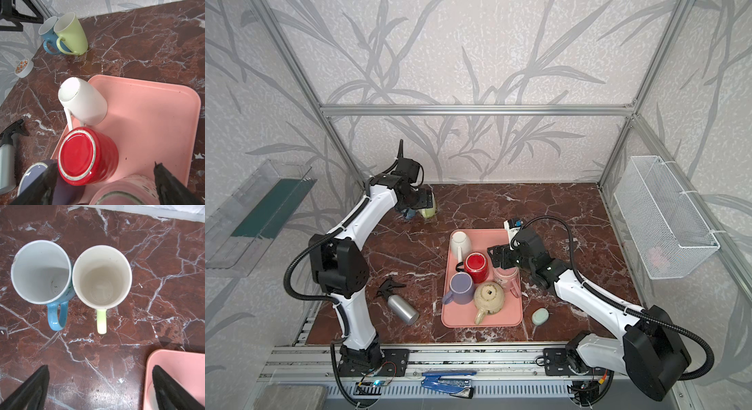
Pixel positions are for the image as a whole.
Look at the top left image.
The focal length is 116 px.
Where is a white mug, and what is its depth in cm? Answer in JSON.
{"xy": [83, 103], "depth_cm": 22.3}
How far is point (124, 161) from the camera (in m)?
0.23
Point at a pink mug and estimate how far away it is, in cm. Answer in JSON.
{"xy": [123, 189], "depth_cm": 11.3}
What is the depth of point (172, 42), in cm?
29.9
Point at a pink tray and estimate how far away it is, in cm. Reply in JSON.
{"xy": [157, 106], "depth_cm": 24.7}
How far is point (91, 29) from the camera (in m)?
0.48
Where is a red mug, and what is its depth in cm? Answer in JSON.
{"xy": [79, 156], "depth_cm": 18.1}
